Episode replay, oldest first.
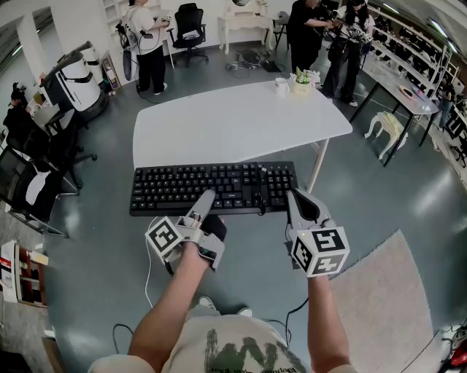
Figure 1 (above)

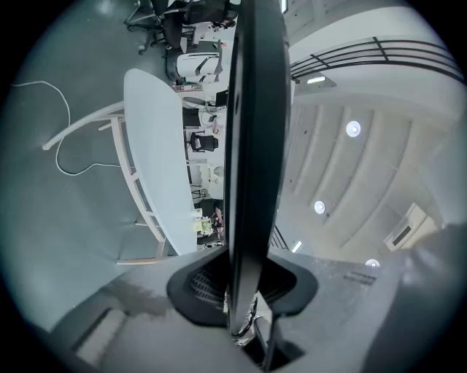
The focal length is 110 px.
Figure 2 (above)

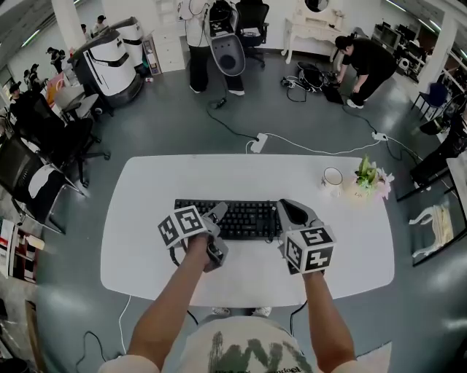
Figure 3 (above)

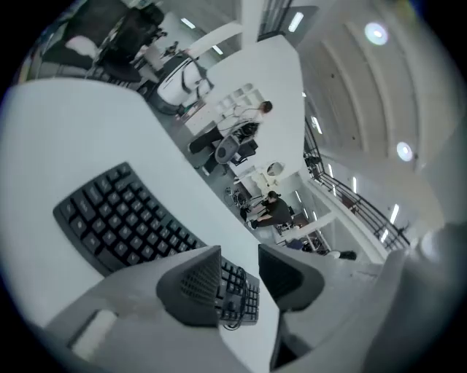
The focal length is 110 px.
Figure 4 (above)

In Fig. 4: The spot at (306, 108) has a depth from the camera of 4.79 metres.
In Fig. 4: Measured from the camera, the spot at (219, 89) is 2.14 metres away.
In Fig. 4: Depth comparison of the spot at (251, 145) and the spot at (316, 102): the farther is the spot at (316, 102).
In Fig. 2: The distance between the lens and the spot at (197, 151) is 3.00 metres.
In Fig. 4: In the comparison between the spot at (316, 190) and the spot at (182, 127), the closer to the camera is the spot at (182, 127).
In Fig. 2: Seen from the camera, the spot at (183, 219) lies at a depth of 0.64 metres.
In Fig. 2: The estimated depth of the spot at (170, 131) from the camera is 0.46 metres.
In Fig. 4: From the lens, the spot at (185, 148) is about 1.77 metres away.
